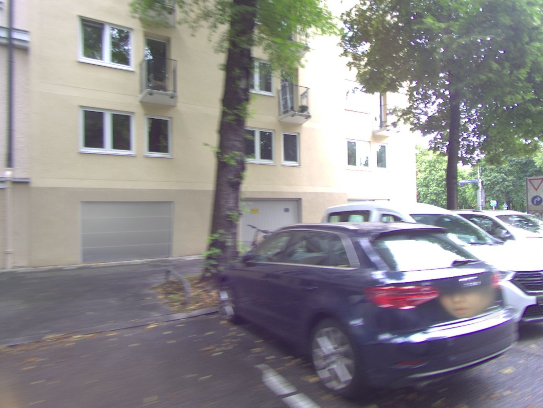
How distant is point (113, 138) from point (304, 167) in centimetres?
977

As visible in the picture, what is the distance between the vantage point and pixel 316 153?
15.1m

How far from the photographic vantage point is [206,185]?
41.8 feet

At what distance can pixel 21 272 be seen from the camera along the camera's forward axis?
28.7 feet

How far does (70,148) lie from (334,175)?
34.5 ft

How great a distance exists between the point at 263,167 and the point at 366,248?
1127 cm

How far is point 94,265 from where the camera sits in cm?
1020

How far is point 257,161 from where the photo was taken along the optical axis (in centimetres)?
1375

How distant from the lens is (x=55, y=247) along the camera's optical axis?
1041cm

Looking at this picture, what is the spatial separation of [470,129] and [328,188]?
20.7 ft

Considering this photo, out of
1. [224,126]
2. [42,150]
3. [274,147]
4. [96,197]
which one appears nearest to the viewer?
[224,126]

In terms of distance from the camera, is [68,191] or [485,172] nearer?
[68,191]

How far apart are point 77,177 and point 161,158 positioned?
2634 mm

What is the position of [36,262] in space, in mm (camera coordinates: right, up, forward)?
(-7021, -1694, 10203)

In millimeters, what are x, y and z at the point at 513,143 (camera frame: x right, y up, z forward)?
(8987, 2162, 12139)

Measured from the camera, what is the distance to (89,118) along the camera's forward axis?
1359 cm

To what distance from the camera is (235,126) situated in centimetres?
695

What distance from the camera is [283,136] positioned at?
654 inches

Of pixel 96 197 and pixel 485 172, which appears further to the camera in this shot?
pixel 485 172

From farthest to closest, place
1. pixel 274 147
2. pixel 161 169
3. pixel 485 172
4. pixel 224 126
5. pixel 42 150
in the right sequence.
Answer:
1. pixel 485 172
2. pixel 274 147
3. pixel 161 169
4. pixel 42 150
5. pixel 224 126

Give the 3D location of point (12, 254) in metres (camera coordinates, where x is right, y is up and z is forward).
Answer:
(-7.52, -1.42, 9.96)

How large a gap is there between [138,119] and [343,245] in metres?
10.6
